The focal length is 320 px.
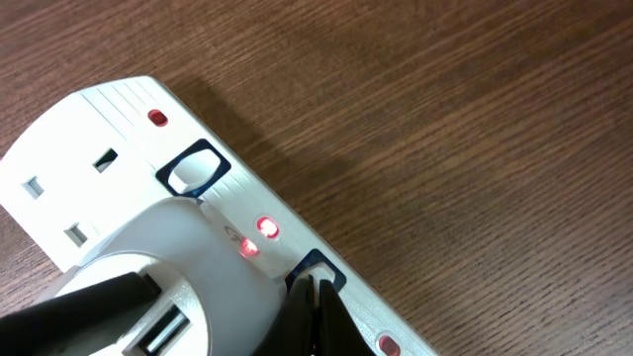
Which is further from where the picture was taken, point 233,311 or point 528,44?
point 528,44

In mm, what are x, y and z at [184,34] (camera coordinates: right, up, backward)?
(-56, 63, -139)

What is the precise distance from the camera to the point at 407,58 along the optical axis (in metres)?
0.135

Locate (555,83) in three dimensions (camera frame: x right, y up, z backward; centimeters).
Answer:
(10.0, 3.9, -13.1)

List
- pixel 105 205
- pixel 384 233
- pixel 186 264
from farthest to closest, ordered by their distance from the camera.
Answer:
pixel 384 233, pixel 105 205, pixel 186 264

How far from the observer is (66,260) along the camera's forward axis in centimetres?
10.4

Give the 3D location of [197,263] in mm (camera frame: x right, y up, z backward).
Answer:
(-25, -19, -70)

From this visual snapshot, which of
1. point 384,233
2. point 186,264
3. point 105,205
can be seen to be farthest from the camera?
point 384,233

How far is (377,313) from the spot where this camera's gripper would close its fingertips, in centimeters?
2.6

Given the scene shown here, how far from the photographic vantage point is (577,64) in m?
0.131

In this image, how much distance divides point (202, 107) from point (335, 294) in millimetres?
96

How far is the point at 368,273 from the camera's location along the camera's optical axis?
125mm

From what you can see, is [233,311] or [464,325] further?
[464,325]

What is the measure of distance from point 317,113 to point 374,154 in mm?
29

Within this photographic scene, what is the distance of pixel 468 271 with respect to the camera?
0.406ft

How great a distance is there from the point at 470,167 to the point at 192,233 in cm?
10.8

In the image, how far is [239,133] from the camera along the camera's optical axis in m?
0.133

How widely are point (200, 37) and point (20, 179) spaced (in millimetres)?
85

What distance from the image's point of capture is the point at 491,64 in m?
0.133

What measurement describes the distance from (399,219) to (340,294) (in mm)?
40

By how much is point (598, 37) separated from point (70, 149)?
0.680 feet

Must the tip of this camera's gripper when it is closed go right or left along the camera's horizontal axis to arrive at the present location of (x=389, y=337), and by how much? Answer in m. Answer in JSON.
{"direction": "right", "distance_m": 0.025}

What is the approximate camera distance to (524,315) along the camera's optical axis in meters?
0.121

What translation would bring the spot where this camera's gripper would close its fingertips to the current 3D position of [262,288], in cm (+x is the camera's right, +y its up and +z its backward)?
(-1.2, 0.8, 1.8)

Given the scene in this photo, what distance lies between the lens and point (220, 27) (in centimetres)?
13.9

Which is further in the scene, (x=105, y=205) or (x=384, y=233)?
(x=384, y=233)

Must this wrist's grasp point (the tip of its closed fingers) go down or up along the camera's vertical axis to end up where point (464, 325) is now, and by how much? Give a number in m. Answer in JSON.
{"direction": "down", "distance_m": 0.022}
